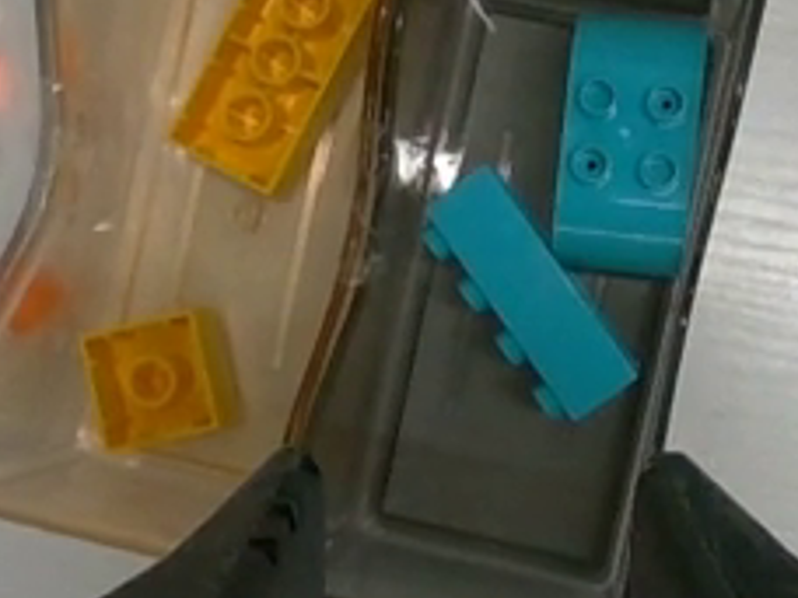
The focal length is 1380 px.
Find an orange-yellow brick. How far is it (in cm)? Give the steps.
Pixel: (253, 117)
Endpoints: (221, 31), (333, 88)
Apparent size = √((333 - 221)² + (88 - 31)²) = 126 px
Actual size ≈ 3.3 cm
Distance from the camera = focal length × actual size / apparent size = 1380 × 3.3 / 126 = 36.1 cm
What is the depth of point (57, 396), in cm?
35.5
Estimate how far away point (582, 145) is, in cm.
31.8
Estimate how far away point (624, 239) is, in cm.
32.4
